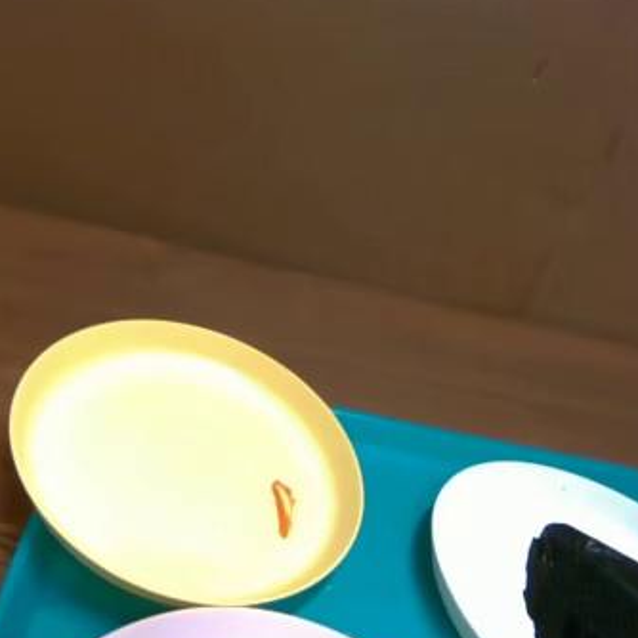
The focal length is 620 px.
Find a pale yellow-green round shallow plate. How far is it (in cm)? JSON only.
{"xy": [170, 426], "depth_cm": 35.0}
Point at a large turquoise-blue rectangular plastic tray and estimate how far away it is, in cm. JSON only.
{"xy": [60, 606], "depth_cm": 25.8}
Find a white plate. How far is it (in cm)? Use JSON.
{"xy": [501, 499], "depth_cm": 36.1}
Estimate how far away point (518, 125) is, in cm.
54.7
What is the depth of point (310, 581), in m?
0.277
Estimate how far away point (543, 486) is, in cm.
37.4
